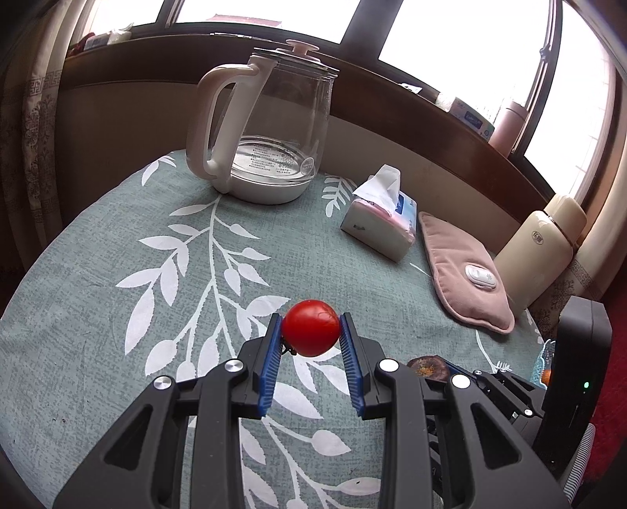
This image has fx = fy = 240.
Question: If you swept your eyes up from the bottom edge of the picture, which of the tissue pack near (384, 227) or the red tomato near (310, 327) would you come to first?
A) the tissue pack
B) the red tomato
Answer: B) the red tomato

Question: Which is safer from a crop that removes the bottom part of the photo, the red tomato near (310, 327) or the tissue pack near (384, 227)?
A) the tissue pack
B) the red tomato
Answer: A) the tissue pack

